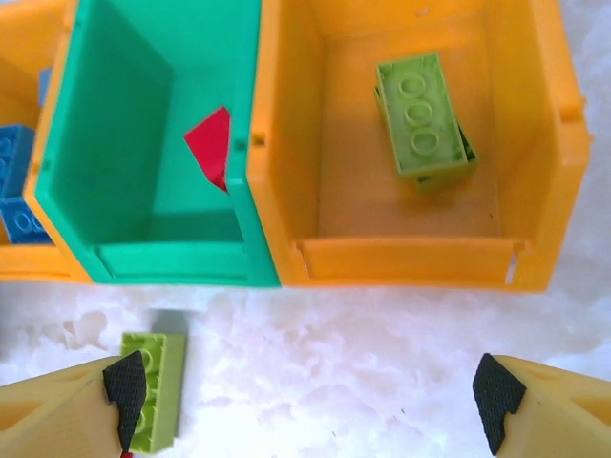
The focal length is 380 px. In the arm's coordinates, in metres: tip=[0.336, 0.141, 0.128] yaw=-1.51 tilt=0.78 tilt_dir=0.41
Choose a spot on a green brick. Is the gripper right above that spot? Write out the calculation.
Green brick: at (414, 95)
Spot straight below the gripper: (377, 355)
Gap right in the picture ≈ 0.032 m
Gap up in the picture ≈ 0.126 m
Picture right, in the arm's axes = (cos(yaw), sin(yaw)) = (cos(-1.51), sin(-1.51)) = (0.061, -0.998)
Picture up, in the arm's axes = (-sin(yaw), cos(yaw)) = (0.998, 0.061)
Move = gap right × picture right + gap up × picture up = 0.032 × (0.061, -0.998) + 0.126 × (0.998, 0.061) = (0.128, -0.024) m
New position = tip + move = (0.336, 0.141) + (0.128, -0.024) = (0.464, 0.117) m
Distance to move = √(0.128² + (-0.024)²) = 0.130 m
Lined up (within 0.02 m)? 0.130 ≥ 0.02, so no
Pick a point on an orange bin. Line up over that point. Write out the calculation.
Orange bin: at (345, 223)
Spot straight below the gripper: (377, 355)
Gap right in the picture ≈ -0.014 m
Gap up in the picture ≈ 0.074 m
Picture right, in the arm's axes = (cos(yaw), sin(yaw)) = (cos(-1.51), sin(-1.51)) = (0.061, -0.998)
Picture up, in the arm's axes = (-sin(yaw), cos(yaw)) = (0.998, 0.061)
Move = gap right × picture right + gap up × picture up = -0.014 × (0.061, -0.998) + 0.074 × (0.998, 0.061) = (0.073, 0.018) m
New position = tip + move = (0.336, 0.141) + (0.073, 0.018) = (0.409, 0.159) m
Distance to move = √(0.073² + 0.018²) = 0.075 m
Already lined up (within 0.02 m)? 0.075 ≥ 0.02, so no
